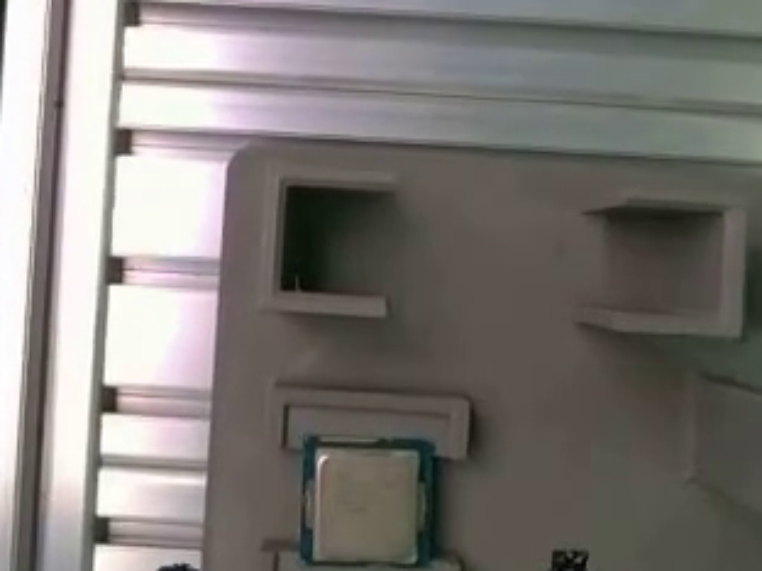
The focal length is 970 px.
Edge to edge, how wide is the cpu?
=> 3.8 centimeters.
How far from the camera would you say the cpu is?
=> 27.3 centimeters.
